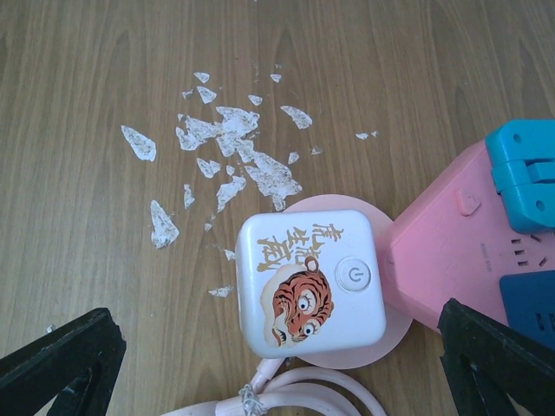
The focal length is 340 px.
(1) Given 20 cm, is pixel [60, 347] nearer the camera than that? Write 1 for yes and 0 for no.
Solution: 1
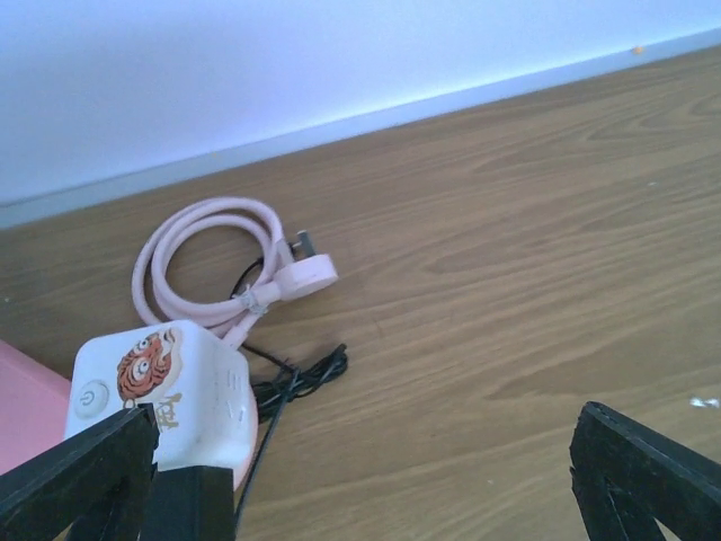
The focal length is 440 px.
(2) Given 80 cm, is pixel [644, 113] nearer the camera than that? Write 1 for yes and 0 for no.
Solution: 1
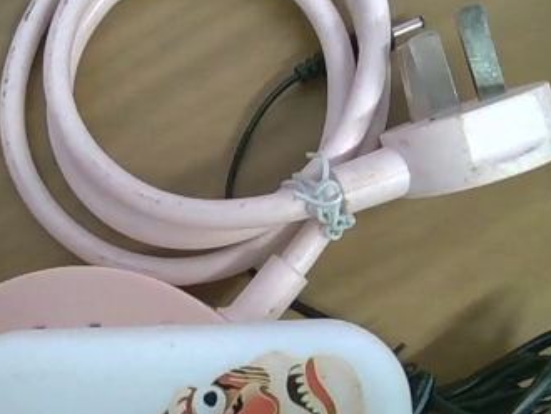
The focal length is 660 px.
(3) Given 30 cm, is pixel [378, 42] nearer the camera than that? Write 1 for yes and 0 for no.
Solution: 1
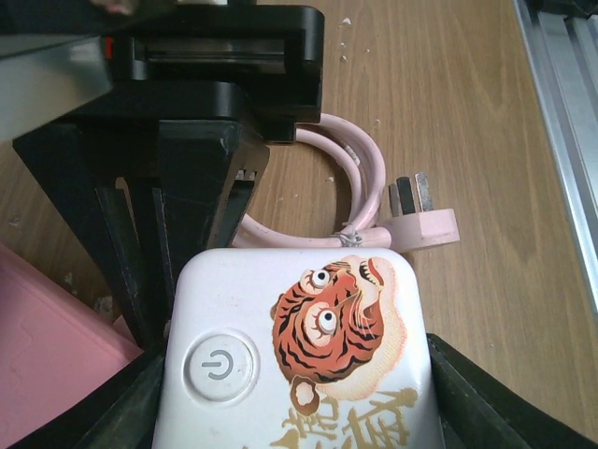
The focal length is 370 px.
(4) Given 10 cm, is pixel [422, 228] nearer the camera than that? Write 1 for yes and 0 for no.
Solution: 0
